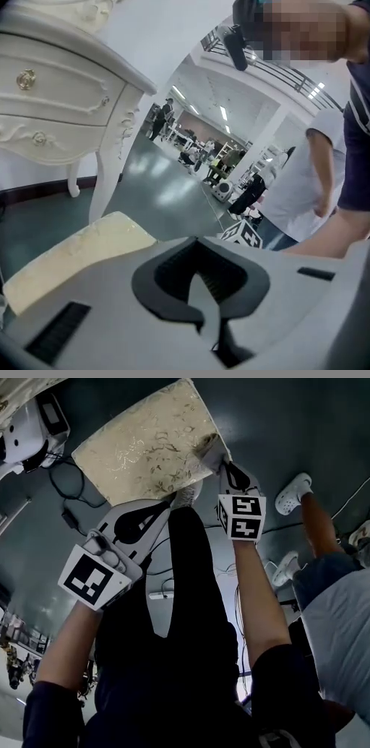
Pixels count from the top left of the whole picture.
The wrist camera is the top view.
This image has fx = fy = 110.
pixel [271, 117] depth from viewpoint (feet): 7.5
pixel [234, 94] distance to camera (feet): 8.5
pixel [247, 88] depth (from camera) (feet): 6.1
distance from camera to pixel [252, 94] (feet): 6.5
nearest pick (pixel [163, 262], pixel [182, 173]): pixel [163, 262]
